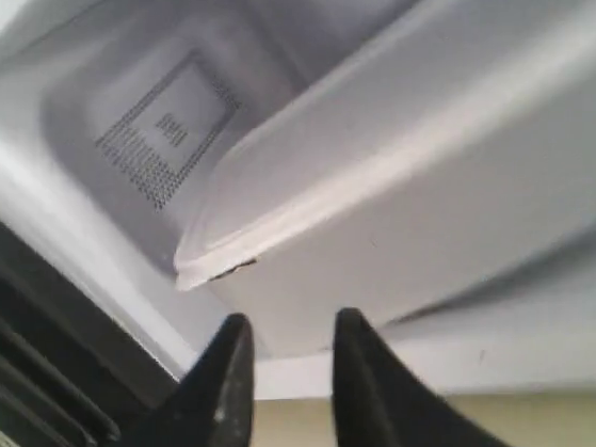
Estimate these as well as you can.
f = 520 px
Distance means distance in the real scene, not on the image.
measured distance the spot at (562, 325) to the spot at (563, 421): 5.3 cm
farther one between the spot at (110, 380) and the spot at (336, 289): the spot at (110, 380)
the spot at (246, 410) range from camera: 10.8 cm
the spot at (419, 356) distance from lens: 20.8 cm
